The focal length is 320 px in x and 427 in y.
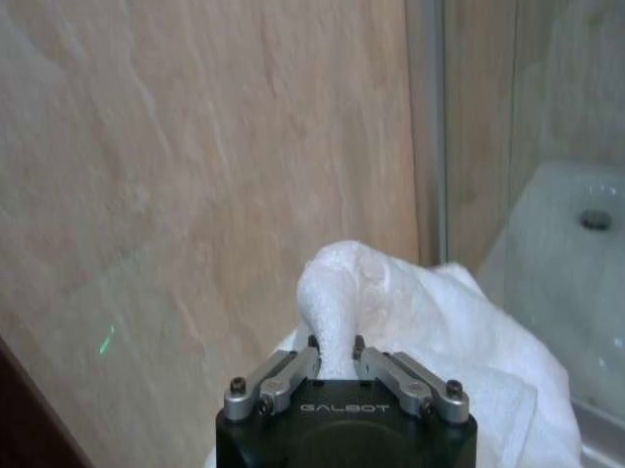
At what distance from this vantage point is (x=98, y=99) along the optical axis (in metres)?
0.219

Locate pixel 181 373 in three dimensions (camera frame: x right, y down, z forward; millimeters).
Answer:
(-121, 97, 298)

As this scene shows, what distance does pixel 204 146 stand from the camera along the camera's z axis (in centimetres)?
27.3

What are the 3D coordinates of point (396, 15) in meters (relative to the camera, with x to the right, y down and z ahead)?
(0.105, -0.206, 0.403)

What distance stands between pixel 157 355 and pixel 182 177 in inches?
4.63

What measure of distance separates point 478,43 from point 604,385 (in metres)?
0.409

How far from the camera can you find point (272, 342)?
0.367m

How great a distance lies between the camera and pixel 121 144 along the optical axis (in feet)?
0.762

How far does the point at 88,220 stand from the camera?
227 millimetres

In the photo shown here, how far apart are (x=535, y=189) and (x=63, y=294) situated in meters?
0.525

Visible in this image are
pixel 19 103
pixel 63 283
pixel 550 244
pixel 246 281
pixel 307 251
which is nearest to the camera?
pixel 19 103

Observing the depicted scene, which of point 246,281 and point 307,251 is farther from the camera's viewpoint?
point 307,251

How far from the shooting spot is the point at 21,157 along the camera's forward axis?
0.199 metres

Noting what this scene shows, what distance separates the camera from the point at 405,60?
43.3 centimetres

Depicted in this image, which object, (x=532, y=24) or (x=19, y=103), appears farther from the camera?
(x=532, y=24)

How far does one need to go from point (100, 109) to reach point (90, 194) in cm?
4.4

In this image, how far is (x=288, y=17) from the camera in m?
0.303

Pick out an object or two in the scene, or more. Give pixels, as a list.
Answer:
- towel (339, 322)
